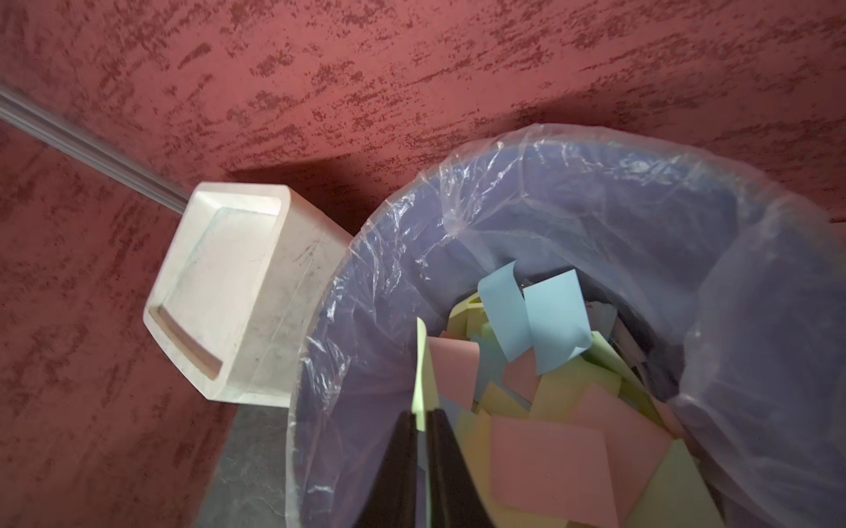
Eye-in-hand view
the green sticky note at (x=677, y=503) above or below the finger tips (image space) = Below
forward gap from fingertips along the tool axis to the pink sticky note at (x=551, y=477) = 4.8 centimeters
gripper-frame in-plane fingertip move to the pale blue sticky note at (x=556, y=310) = 11.4 centimeters right / 5.8 centimeters down
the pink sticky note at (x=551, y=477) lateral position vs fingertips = 8.3 centimeters right
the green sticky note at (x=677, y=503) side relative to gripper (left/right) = Right
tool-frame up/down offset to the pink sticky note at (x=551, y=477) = 11.0 centimeters down
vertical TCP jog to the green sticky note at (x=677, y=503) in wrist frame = 10.2 centimeters down
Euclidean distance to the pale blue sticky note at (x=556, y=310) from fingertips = 19.1 centimeters
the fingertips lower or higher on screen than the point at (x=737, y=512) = Higher
